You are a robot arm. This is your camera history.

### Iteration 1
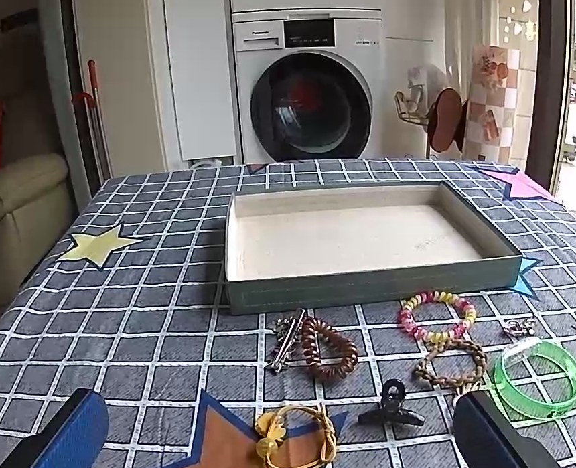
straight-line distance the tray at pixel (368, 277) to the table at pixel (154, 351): 0.19 m

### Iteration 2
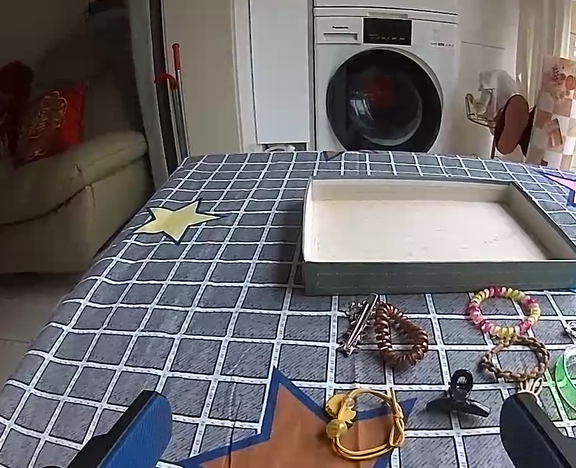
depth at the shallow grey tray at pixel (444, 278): 0.33 m
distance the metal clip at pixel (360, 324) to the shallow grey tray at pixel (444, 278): 0.09 m
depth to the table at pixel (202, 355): 0.30 m
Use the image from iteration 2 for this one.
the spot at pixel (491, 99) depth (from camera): 1.35 m
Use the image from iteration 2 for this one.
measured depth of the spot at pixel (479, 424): 0.22 m
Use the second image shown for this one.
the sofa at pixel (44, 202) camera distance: 1.11 m
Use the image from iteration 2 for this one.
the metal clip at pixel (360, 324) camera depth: 0.31 m
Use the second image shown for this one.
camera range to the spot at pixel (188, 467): 0.21 m
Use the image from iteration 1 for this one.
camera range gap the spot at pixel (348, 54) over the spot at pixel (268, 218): 1.00 m
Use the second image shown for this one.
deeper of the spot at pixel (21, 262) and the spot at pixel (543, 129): the spot at pixel (21, 262)
